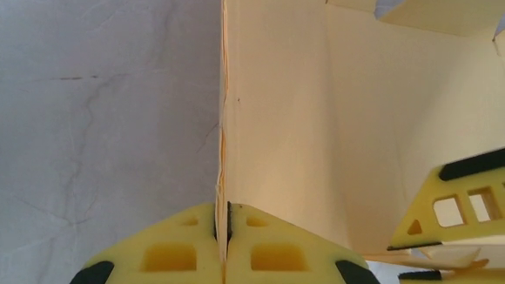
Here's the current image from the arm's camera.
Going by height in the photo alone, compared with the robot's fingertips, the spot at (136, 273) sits lower.
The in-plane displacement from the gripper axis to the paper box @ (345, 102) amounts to 7 cm to the right and 2 cm down.
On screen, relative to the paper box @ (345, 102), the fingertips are lower.
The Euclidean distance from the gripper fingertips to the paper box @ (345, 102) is 14 cm.
